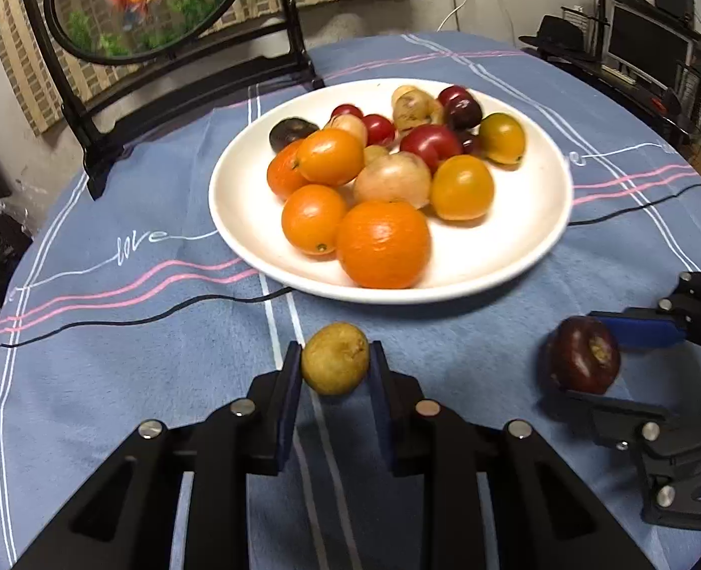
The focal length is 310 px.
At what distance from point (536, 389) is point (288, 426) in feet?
0.377

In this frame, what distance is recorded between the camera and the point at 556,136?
0.746 ft

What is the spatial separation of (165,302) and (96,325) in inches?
2.82

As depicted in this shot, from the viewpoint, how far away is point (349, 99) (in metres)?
0.265

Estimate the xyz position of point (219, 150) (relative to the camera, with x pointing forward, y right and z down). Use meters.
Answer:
(0.282, -0.137, -0.141)

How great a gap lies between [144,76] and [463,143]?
1.346 ft

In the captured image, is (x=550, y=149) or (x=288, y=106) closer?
(x=550, y=149)

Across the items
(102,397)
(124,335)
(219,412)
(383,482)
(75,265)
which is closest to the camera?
(219,412)

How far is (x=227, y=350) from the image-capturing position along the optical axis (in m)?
0.152

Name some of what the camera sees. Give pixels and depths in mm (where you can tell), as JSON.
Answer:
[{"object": "small yellow-brown fruit", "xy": [334, 359], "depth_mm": 106}, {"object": "dark purple fruit", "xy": [583, 356], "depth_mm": 98}, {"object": "thin black cable", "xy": [132, 322]}, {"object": "white plate", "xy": [238, 223], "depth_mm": 176}, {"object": "black stand", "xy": [293, 29], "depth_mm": 304}]

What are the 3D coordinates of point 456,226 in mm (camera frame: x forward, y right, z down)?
(179, 65, -35)

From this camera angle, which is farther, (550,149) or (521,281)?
(550,149)

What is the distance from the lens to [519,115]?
204 millimetres

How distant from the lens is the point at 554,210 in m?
0.149

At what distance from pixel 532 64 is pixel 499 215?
39.5 centimetres

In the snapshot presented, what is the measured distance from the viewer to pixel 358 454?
0.396ft

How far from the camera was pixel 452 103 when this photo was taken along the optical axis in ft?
0.648

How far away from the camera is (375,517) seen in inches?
4.04
